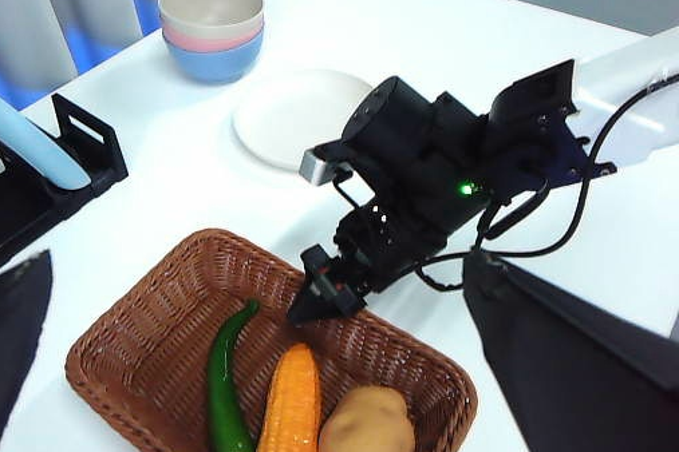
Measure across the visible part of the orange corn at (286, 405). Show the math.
Actual size ≈ 4.2 cm
Endpoints: (267, 404), (320, 408)
Size in the image = √((320 - 267)² + (408 - 404)²) = 53 px
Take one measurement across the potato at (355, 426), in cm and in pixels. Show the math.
Actual size ≈ 6.7 cm
Endpoints: (323, 426), (413, 426)
Size in the image = 413 - 323 = 90 px
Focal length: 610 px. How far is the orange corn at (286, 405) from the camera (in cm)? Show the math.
Distance = focal length × actual size / size in the image = 610 × 4.2 / 53 = 48.3 cm
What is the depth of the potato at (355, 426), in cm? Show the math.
Distance = focal length × actual size / size in the image = 610 × 6.7 / 90 = 45.4 cm
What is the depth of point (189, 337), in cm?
58.3
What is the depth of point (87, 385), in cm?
49.3
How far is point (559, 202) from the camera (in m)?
0.68
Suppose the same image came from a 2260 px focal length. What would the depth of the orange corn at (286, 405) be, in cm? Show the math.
Distance = focal length × actual size / size in the image = 2260 × 4.2 / 53 = 179.1 cm
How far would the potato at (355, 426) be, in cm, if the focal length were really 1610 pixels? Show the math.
Distance = focal length × actual size / size in the image = 1610 × 6.7 / 90 = 119.9 cm
